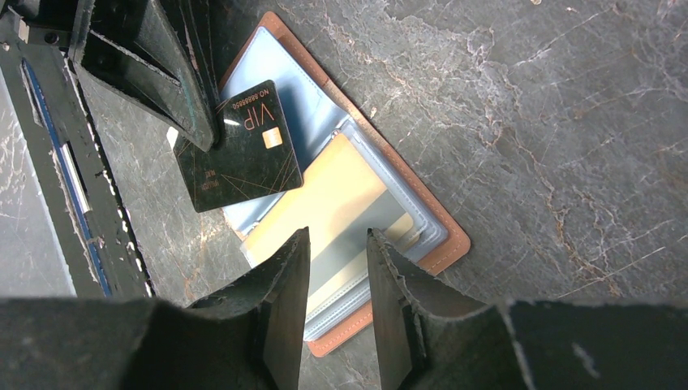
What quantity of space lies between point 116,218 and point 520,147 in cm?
30.4

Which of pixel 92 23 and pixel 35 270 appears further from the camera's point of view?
pixel 35 270

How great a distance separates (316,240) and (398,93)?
0.257ft

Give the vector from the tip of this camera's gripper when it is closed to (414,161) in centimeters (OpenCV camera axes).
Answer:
(3.4, -3.2, 0.7)

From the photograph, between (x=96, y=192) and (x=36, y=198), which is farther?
(x=36, y=198)

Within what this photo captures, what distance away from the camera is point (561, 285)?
0.132 meters

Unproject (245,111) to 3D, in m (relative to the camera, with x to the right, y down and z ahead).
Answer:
(-0.049, -0.043, 0.178)

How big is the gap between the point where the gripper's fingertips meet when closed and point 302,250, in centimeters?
3.2

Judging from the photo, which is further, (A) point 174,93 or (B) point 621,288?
(A) point 174,93

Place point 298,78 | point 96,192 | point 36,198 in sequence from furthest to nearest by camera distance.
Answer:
point 36,198, point 96,192, point 298,78

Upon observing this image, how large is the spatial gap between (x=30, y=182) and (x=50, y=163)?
5.5cm

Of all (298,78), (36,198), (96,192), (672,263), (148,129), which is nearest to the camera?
(672,263)

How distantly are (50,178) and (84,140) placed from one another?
75 mm

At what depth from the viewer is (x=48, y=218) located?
351mm

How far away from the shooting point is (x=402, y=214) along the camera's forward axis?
0.148 meters

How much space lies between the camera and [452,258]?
0.151 meters

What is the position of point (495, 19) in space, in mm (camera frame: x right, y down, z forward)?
(59, -68, 135)

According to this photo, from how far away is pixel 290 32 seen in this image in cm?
18.2

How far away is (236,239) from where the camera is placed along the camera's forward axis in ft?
0.721

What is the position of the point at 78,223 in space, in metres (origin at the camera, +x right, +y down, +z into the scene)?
(-0.243, 0.025, 0.320)

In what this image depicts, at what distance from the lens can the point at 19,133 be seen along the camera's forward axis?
365 millimetres

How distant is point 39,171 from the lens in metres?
0.351

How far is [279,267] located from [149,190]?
8.26 inches

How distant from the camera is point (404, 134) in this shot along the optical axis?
158 millimetres

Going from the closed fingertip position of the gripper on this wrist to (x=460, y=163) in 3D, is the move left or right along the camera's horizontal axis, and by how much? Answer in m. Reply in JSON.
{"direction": "right", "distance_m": 0.051}

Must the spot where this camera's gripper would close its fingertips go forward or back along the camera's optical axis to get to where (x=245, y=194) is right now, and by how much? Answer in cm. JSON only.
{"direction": "forward", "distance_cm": 4.0}
